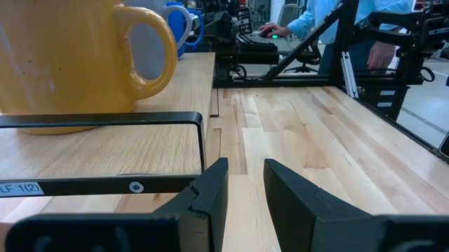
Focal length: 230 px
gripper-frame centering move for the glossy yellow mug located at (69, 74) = left by 11 cm / up by 4 cm
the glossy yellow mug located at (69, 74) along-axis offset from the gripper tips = 6 cm
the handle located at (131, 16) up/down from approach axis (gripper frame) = up by 8 cm
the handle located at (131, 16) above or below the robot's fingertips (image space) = above
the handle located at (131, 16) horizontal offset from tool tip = left by 8 cm
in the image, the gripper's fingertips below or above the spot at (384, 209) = above
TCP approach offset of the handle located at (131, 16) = 8 cm
